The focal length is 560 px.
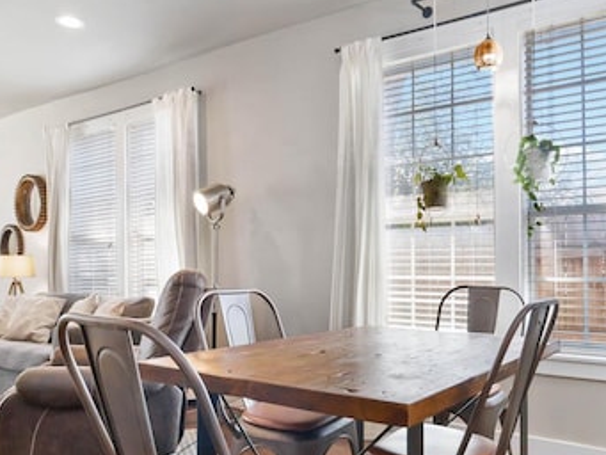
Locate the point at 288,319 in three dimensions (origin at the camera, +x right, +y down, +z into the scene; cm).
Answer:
(-9, 65, 390)

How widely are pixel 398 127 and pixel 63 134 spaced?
3660 millimetres

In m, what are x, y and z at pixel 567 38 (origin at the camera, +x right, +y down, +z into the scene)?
(1.38, -0.98, 2.86)

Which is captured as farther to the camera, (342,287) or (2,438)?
(342,287)

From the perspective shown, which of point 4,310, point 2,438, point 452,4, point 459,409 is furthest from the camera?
point 4,310

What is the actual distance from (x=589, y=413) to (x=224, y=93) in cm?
338

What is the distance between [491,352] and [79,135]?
4896 mm

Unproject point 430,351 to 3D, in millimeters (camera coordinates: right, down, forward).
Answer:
(436, 420, 1830)

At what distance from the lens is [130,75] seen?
5222 mm

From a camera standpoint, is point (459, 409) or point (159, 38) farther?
point (159, 38)

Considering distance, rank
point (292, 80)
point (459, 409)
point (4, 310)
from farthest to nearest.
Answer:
point (4, 310) → point (292, 80) → point (459, 409)

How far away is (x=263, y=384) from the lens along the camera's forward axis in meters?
1.28

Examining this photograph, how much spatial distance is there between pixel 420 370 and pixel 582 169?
184 cm

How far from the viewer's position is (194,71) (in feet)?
15.5

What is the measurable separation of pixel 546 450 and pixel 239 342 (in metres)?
1.70

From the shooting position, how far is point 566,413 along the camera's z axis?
2.68 meters

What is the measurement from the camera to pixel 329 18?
12.7 ft

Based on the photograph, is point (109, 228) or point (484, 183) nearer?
point (484, 183)

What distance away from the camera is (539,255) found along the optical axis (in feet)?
9.42

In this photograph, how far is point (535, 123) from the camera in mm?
2915

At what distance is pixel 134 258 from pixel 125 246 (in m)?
0.15

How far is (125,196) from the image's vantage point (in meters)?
5.16

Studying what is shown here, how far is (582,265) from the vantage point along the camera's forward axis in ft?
8.96
